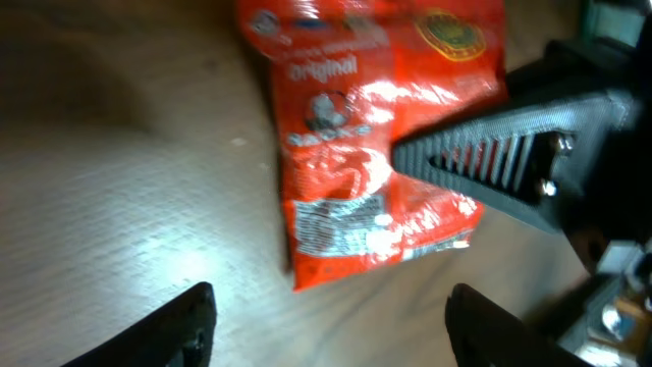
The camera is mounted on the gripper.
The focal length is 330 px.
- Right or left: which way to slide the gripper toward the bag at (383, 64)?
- right
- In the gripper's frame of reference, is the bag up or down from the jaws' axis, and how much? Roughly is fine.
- 2in up
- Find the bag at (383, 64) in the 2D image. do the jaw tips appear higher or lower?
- lower
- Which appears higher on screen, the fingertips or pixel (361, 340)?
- the fingertips
